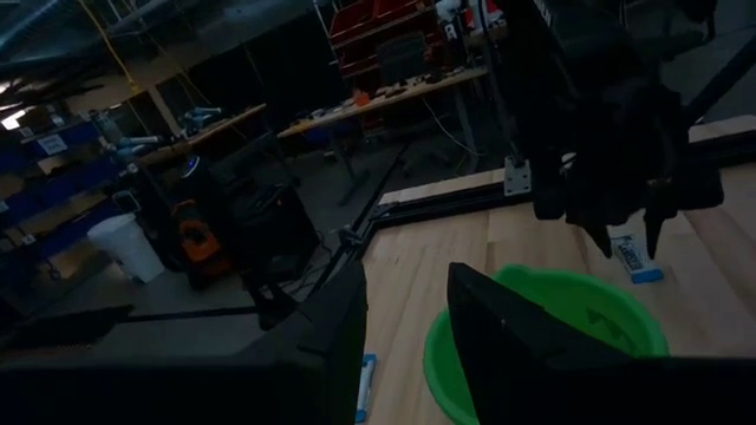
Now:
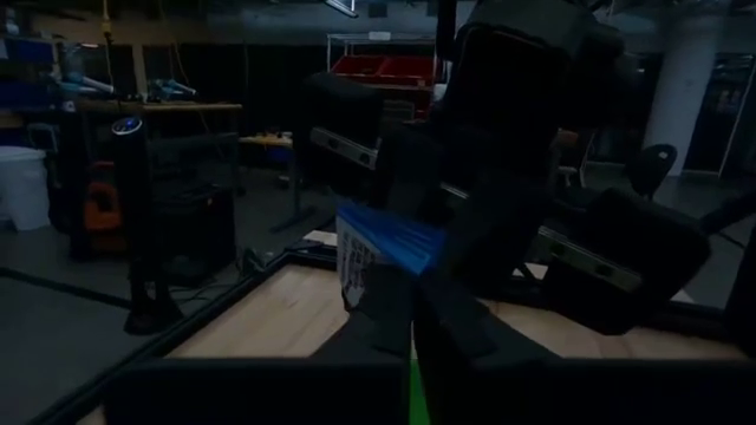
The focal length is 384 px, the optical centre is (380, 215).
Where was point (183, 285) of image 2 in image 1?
[289, 279]
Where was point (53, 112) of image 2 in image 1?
[124, 178]
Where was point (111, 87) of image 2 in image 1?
[155, 137]
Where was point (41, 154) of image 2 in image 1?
[132, 215]
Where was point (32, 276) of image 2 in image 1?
[174, 313]
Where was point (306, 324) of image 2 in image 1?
[414, 271]
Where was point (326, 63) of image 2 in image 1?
[323, 28]
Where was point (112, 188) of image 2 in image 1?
[198, 221]
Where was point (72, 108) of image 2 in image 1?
[135, 168]
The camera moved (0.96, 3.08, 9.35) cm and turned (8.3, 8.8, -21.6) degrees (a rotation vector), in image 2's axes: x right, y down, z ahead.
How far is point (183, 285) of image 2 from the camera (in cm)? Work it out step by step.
Same point in image 1: (289, 279)
Lens distortion: small
With the camera's turn undone = (289, 279) rotated by (-8.3, -8.8, 21.6) degrees = (191, 288)
Parallax in x = 191 - 183 = 8 px, too small to triangulate
Depth by eye: about 232.5 cm
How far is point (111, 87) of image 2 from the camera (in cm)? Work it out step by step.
Same point in image 1: (155, 137)
Lens distortion: small
With the camera's turn undone = (155, 137) rotated by (-8.3, -8.8, 21.6) degrees = (118, 94)
Parallax in x = 118 - 111 = 7 px, too small to triangulate
Depth by eye: about 342.7 cm
